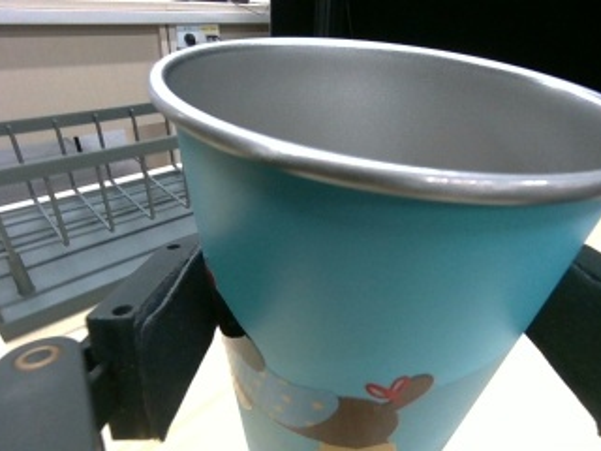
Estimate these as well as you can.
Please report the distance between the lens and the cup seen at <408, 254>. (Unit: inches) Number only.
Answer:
1.9
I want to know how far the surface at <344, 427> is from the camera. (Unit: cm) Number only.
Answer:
7.3
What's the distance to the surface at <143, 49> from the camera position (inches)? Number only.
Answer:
62.8
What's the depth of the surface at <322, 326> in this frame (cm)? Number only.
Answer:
6.0
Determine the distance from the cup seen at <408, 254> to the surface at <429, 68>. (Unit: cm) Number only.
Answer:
8.3
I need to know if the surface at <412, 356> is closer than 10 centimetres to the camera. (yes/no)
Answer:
Yes.
